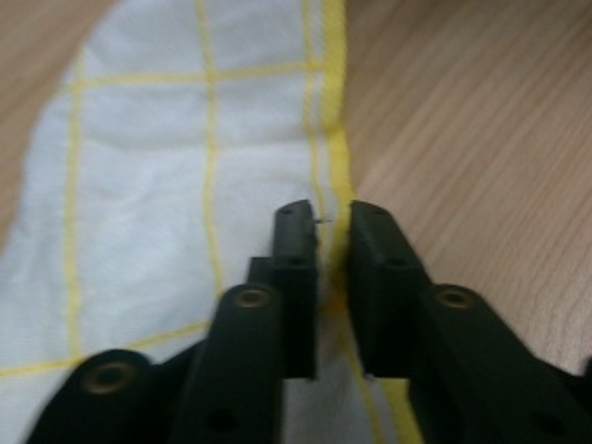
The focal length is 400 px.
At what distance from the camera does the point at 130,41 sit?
126 mm

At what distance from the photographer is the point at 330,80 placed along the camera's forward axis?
0.396ft

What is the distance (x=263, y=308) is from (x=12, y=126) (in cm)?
20.3

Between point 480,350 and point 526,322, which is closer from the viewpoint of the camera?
point 480,350

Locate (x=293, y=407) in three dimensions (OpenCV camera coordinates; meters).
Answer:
(-0.001, 0.042, 0.090)

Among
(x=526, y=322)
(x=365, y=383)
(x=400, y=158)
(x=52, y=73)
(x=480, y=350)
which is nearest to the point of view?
(x=480, y=350)

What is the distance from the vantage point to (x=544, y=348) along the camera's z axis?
0.352 feet

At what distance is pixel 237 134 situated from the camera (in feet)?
0.42

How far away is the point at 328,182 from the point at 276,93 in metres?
0.03

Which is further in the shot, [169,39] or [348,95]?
[348,95]

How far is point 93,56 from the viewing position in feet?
0.42

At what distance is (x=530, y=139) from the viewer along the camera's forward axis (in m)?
0.13

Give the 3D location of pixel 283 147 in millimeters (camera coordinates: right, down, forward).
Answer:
(-4, -24, 127)

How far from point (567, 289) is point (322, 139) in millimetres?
83

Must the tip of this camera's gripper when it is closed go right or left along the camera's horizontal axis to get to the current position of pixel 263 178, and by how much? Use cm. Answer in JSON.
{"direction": "left", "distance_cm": 1.8}

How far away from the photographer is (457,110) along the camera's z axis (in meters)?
0.15

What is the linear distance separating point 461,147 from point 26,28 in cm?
26.1

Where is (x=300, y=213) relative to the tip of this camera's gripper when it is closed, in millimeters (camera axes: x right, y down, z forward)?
(-8, -10, -18)

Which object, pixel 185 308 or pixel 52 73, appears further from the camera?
pixel 52 73

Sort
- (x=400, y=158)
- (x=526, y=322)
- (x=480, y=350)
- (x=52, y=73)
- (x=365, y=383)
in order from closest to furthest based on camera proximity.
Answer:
(x=480, y=350) → (x=365, y=383) → (x=526, y=322) → (x=400, y=158) → (x=52, y=73)

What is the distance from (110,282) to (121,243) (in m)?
0.01

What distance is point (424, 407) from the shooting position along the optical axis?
0.223 ft

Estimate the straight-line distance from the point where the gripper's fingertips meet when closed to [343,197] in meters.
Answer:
0.02

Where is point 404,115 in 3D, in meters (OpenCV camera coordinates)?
(0.040, -0.040, 0.150)

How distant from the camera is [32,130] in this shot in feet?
0.64

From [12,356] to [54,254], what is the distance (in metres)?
0.03

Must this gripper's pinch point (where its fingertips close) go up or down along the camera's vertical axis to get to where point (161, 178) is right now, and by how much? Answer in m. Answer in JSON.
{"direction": "up", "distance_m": 0.021}
